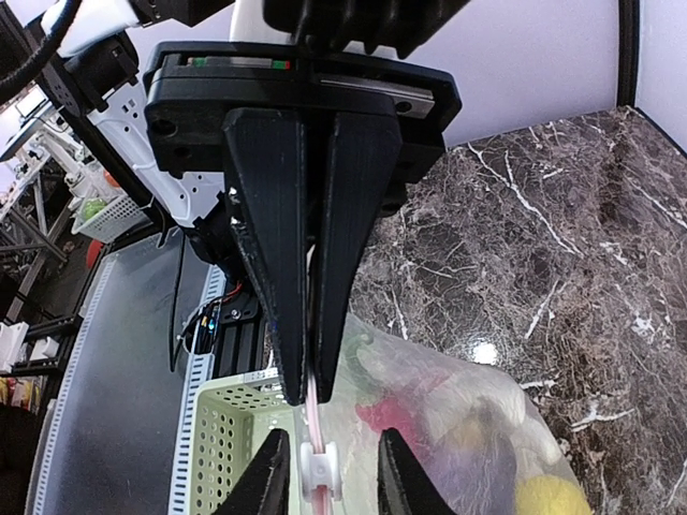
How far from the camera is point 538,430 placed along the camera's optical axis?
181 mm

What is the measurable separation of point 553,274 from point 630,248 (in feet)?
0.383

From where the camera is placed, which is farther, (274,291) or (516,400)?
(516,400)

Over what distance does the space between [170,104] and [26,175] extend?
386.1 cm

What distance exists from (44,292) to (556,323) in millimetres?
3663

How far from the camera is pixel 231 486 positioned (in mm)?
341

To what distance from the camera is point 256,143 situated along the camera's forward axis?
87 millimetres

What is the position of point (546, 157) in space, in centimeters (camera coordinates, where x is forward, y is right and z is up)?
(49.7, 33.6, 15.9)

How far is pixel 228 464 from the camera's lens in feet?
1.157

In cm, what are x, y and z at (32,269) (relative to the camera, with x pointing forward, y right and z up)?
(257.7, -272.8, -10.3)

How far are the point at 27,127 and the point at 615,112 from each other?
1.303 meters

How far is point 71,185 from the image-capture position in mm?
1050

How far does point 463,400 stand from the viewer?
0.637ft

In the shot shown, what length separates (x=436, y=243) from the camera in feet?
1.569

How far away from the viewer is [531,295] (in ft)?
1.239

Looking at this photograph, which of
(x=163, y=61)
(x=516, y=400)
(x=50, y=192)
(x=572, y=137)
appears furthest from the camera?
(x=50, y=192)

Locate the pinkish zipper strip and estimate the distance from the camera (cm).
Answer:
(313, 413), 9.3 cm

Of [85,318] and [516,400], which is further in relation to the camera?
[85,318]
